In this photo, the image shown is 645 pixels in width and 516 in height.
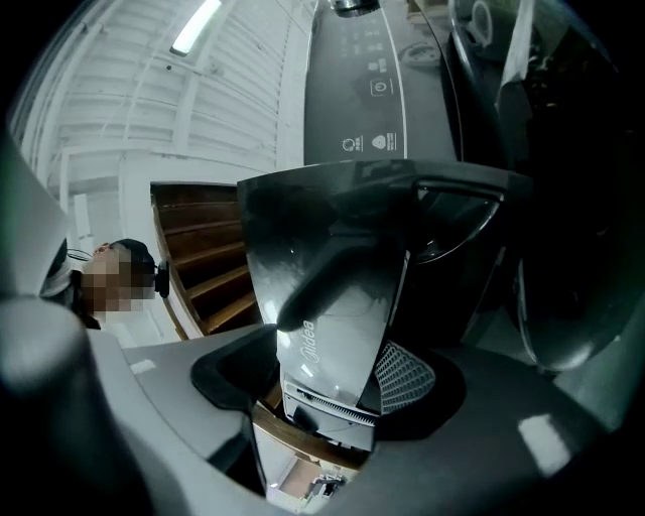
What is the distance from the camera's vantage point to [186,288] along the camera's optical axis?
3.146 feet

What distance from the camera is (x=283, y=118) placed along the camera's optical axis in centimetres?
223.8

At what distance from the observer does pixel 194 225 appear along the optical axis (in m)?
1.173

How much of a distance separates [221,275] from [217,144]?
156.1cm

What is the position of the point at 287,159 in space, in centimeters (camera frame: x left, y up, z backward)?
(69.1, 178.4, -261.1)

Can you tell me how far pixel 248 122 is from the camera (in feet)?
5.450

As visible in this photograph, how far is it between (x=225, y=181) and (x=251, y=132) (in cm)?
105.1

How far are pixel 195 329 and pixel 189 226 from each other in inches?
34.97

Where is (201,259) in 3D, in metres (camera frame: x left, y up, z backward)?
(1.013, -0.056, -1.057)

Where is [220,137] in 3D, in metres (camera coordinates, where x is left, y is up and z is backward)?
(1.269, 1.414, -1.381)

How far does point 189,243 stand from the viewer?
1.064m

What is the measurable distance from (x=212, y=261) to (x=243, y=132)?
1.830 meters

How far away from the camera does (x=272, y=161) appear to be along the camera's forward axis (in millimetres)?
2282

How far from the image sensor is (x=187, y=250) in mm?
1053

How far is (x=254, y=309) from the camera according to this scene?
1.291m

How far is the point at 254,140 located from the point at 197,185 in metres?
1.168

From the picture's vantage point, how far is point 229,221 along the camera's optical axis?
1456 mm

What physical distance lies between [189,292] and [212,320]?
275mm
